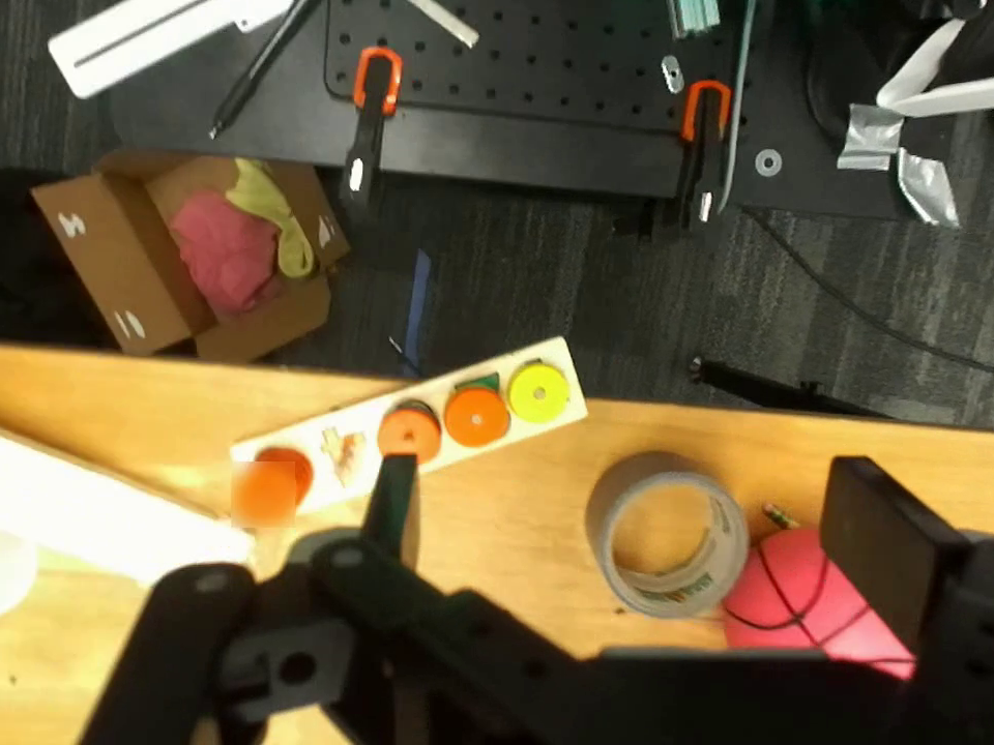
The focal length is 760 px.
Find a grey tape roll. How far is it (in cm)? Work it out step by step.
Pixel: (678, 593)
Endpoints: (598, 482), (728, 591)
Apparent size = sqrt((728 - 598)**2 + (591 - 482)**2) = 170 px
True size ~ 10.4 cm
Distance = focal length * true size / apparent size = 760 * 10.4 / 170 = 46.5 cm
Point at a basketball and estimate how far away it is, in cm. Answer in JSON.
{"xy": [793, 606], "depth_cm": 42.5}
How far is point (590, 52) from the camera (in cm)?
52.1
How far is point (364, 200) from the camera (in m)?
0.504
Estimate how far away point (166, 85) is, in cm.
52.5
